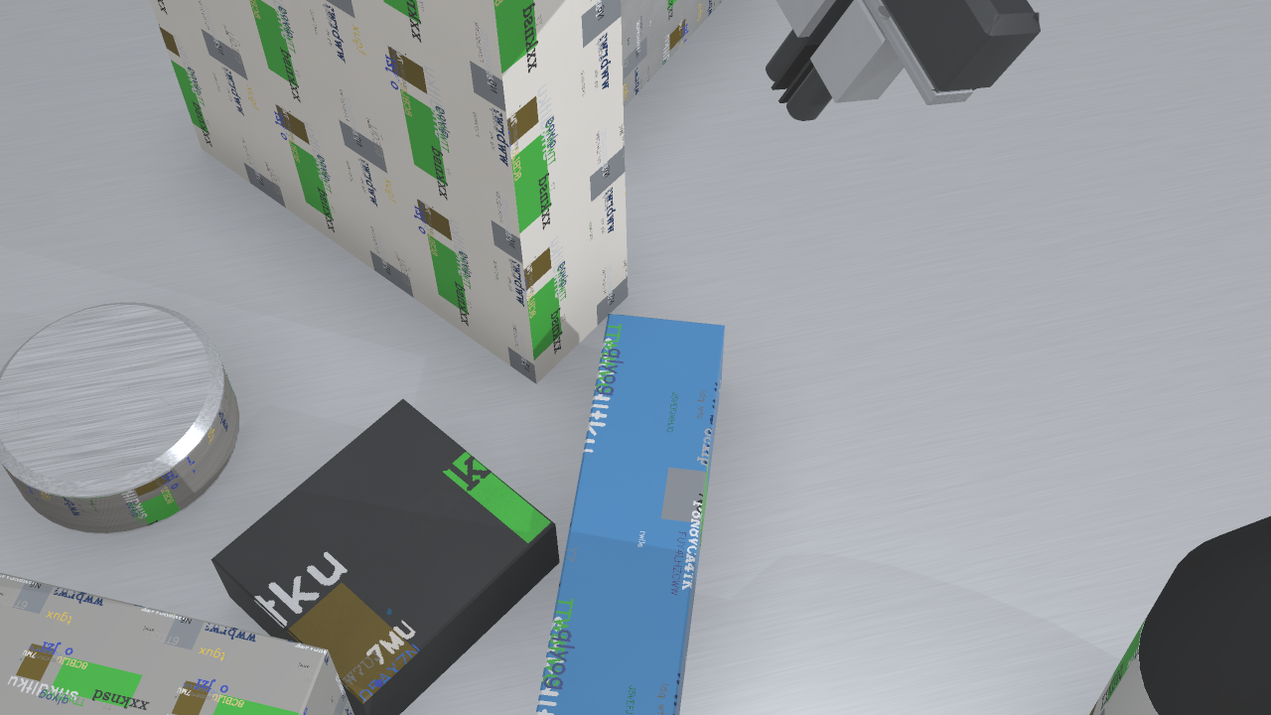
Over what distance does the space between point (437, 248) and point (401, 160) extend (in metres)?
0.042

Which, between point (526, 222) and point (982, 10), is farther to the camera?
point (526, 222)

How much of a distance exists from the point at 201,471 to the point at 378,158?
13.0cm

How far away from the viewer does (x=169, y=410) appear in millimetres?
560

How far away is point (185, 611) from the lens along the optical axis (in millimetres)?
553

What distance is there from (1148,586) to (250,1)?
37.9 centimetres

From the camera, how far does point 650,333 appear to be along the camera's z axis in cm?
57.4

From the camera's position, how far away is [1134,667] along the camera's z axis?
41.8 centimetres

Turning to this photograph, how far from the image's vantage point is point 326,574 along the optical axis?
0.527 metres

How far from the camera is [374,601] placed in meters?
0.521

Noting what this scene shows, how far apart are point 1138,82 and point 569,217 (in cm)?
29.5

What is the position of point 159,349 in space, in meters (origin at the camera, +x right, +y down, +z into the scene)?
(-0.175, -0.003, 0.575)

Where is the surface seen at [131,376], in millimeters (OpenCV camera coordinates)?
(-183, 7, 568)

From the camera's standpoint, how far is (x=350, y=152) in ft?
1.900

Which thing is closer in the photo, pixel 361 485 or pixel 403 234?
pixel 361 485

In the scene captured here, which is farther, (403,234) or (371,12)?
(403,234)

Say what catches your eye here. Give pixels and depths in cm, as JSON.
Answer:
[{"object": "box", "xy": [390, 559], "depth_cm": 53.0}]

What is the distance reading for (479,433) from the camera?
1.949ft
